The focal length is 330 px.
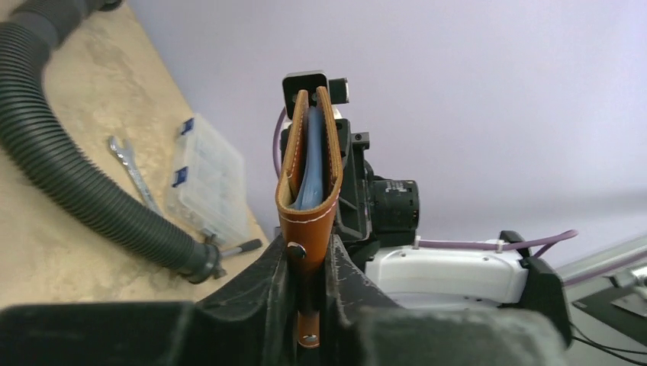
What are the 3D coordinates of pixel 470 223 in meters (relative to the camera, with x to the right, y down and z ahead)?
(0.296, 0.078, 0.682)

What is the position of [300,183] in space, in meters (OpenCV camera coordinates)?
(-0.010, -0.001, 0.114)

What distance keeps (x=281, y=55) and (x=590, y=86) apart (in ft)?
1.912

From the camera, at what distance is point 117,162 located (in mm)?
402

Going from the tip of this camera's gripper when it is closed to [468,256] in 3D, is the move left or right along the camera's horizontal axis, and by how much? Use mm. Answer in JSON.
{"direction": "right", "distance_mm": 160}

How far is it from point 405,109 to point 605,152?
39.0 centimetres

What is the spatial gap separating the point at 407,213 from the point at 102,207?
29.8 cm

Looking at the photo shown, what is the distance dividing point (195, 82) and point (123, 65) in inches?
7.11

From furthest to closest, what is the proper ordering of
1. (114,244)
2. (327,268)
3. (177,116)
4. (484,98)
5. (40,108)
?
(484,98) > (177,116) > (114,244) > (40,108) > (327,268)

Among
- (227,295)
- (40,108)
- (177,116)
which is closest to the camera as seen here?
(227,295)

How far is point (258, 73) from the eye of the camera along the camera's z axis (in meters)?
0.657

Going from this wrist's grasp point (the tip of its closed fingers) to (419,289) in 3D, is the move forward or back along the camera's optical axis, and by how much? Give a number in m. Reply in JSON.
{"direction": "forward", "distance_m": 0.207}

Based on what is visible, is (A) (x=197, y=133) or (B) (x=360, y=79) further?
(B) (x=360, y=79)

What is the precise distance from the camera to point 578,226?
2.168 feet

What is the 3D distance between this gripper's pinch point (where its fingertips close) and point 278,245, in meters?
0.031

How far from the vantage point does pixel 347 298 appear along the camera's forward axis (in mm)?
77

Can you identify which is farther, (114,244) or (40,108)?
(114,244)

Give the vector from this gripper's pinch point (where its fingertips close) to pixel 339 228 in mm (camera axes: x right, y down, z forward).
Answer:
(16, 6, 89)

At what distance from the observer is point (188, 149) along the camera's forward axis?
1.641 feet

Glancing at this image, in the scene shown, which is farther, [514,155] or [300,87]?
[514,155]

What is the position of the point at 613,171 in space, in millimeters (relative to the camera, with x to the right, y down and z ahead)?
(552, -27, 629)

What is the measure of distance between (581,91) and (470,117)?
0.662 feet

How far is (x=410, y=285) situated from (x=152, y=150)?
1.305 feet

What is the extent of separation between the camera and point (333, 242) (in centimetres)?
12.5

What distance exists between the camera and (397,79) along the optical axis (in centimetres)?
63.2

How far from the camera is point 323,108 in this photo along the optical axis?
0.422 feet

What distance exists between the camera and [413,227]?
0.339 metres
